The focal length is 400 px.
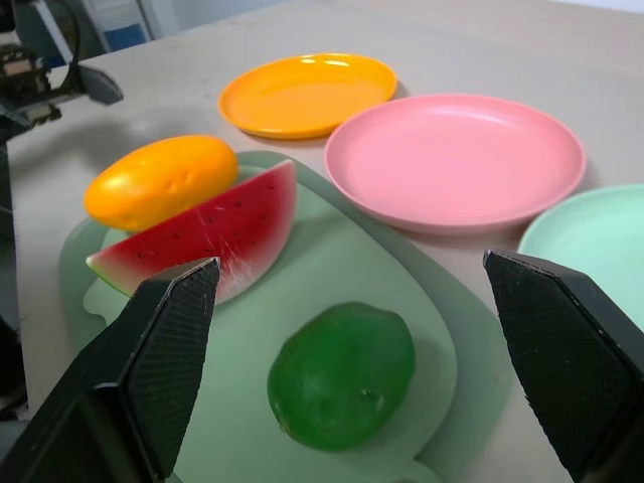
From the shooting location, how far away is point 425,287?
0.780ft

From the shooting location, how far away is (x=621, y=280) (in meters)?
0.218

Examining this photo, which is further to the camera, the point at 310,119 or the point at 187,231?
the point at 310,119

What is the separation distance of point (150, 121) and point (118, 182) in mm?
229

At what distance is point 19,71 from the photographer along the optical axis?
0.322 meters

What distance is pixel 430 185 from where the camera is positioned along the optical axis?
0.995 ft

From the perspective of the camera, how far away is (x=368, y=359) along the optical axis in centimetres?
16.0

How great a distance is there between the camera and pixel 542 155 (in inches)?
11.88

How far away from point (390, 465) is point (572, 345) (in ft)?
0.428

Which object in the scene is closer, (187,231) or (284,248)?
(187,231)

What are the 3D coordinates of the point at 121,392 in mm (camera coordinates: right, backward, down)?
(-28, -55, 22)

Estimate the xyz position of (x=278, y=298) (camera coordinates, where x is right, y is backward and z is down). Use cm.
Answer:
(-2.4, -24.8, 3.7)

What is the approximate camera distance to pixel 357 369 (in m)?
0.157

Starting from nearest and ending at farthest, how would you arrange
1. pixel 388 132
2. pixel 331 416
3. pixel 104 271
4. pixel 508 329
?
pixel 508 329 → pixel 331 416 → pixel 104 271 → pixel 388 132

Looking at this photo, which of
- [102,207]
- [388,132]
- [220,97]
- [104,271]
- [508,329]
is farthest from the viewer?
[220,97]

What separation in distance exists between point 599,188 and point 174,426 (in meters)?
0.290

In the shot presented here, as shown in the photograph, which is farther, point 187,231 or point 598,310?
point 187,231

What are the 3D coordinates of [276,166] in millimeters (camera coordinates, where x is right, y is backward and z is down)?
(-26, -255, -47)

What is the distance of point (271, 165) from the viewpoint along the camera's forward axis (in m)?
0.354

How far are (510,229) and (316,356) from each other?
0.169 meters

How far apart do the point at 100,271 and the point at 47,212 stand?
199 mm

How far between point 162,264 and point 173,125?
0.917 feet

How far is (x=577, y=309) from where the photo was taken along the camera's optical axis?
0.068m
